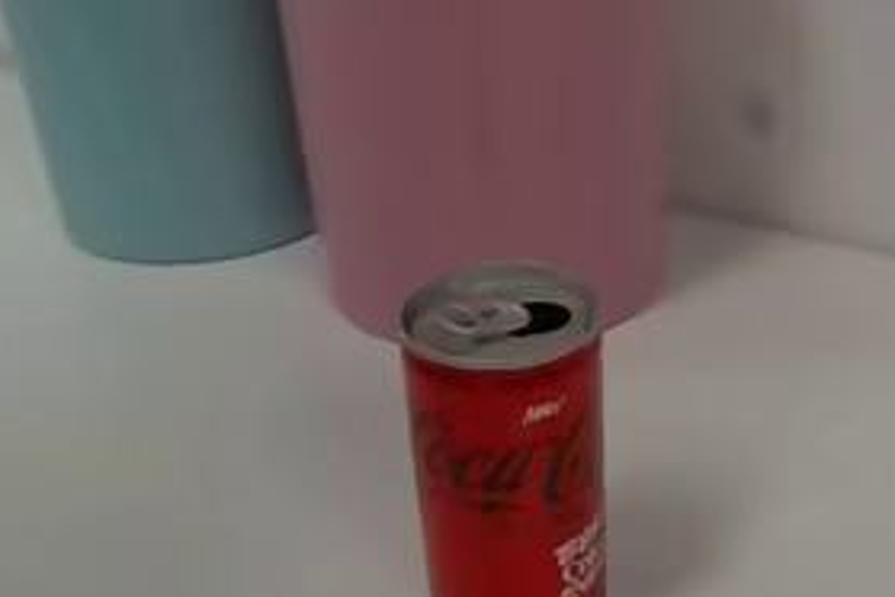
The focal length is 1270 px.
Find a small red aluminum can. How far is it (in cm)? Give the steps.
Pixel: (502, 393)
Edge pixels: (414, 466), (600, 457)
Size in the image = √((600 − 414)² + (466 − 457)²) = 186 px
Physical size ≈ 4.9 cm
Depth = focal length × physical size / size in the image = 1270 × 4.9 / 186 = 33.5 cm
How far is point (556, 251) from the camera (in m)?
0.489
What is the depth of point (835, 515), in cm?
40.8
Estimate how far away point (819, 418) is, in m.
0.453
